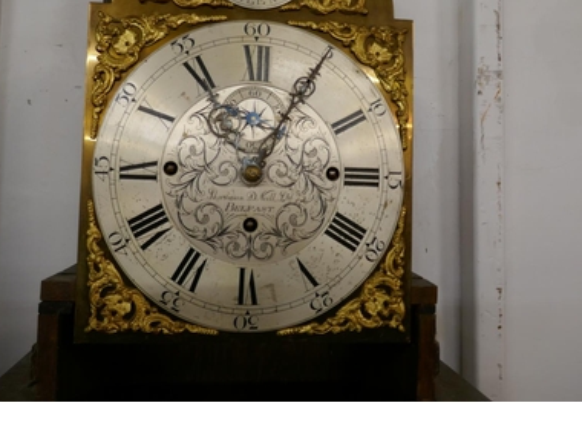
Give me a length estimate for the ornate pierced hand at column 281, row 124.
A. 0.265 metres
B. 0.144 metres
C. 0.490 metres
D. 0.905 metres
B. 0.144 metres

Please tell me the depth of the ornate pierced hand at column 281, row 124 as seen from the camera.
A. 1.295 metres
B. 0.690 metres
B. 0.690 metres

